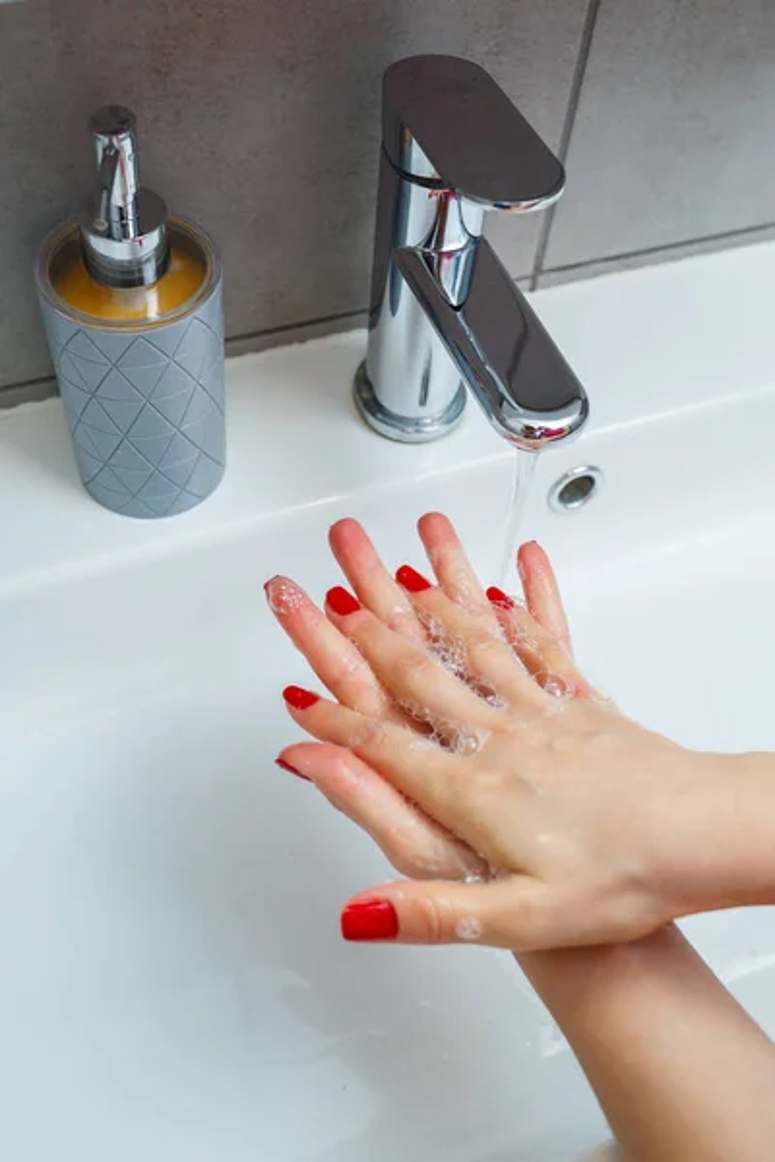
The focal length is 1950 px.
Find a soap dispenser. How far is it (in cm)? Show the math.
Location: (136, 337)
Endpoints: (109, 109), (159, 516)
Span in the image = sqrt((159 - 109)^2 + (516 - 109)^2) = 410 px
Real span: about 16.2 cm
Depth = focal length * real span / span in the image = 1950 * 16.2 / 410 = 77.0 cm
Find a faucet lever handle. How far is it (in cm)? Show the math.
Location: (465, 134)
Endpoints: (384, 76), (555, 200)
Span in the image = sqrt((555 - 384)^2 + (200 - 76)^2) = 211 px
Real span: about 8.1 cm
Depth = focal length * real span / span in the image = 1950 * 8.1 / 211 = 74.9 cm
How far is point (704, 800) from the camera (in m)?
0.715
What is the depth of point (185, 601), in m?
0.859
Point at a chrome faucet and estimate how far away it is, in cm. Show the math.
Location: (456, 266)
Endpoints: (440, 57), (460, 417)
Span in the image = sqrt((460 - 440)^2 + (417 - 57)^2) = 361 px
Real span: about 14.4 cm
Depth = focal length * real span / span in the image = 1950 * 14.4 / 361 = 77.8 cm
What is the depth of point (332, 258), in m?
0.868
